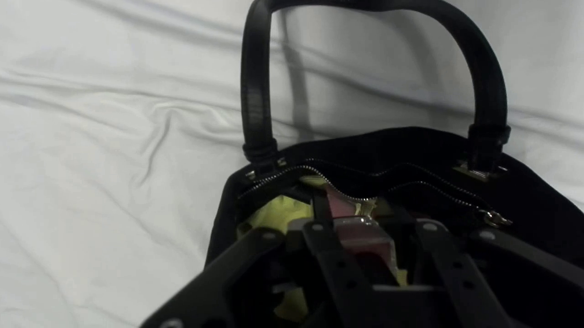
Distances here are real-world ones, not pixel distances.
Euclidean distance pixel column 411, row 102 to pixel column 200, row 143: 21.6 cm
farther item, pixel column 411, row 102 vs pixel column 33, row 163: pixel column 33, row 163
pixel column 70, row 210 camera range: 41.6 cm
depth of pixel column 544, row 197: 18.3 cm
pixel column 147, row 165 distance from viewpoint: 37.3 cm
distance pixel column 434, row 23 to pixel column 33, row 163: 46.0 cm
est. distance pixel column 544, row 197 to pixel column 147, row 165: 35.5 cm
